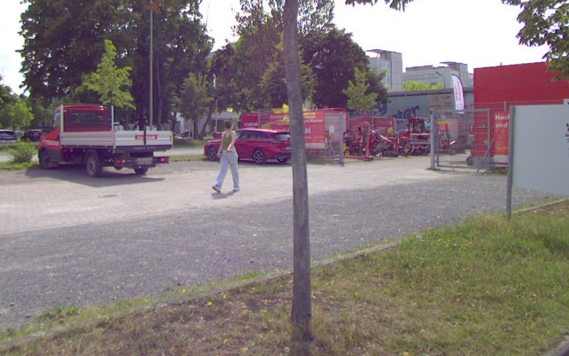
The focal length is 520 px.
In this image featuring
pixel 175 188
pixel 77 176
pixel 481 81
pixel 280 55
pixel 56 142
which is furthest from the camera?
pixel 280 55

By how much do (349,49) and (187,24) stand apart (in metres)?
18.3

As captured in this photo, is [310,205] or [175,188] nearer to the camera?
[310,205]

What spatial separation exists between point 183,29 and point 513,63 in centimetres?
4157

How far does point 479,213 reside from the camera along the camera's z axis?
8.95 m

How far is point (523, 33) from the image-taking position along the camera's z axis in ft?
31.0

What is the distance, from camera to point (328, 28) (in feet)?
192

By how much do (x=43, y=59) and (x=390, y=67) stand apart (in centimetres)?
3827

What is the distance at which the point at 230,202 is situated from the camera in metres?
10.6

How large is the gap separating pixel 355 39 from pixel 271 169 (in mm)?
37237

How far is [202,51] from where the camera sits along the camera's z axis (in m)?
57.4

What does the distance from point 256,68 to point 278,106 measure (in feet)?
99.2

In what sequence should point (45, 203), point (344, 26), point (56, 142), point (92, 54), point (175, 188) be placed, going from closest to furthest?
point (45, 203) < point (175, 188) < point (56, 142) < point (92, 54) < point (344, 26)

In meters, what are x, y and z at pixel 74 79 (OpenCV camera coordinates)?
(-23.13, -10.27, 54.72)

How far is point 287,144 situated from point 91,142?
28.3 ft

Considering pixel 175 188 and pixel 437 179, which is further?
pixel 437 179

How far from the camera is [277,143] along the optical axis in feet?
70.0

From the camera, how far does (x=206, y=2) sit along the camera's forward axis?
3.52 metres

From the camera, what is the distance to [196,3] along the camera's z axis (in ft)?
11.6

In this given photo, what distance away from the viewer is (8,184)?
13.2 meters

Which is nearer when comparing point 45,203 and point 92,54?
point 45,203

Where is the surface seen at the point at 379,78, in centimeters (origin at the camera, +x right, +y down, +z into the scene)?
(941, -962, 5351)

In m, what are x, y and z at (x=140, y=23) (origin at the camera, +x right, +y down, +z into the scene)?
(-17.95, -18.53, 62.65)
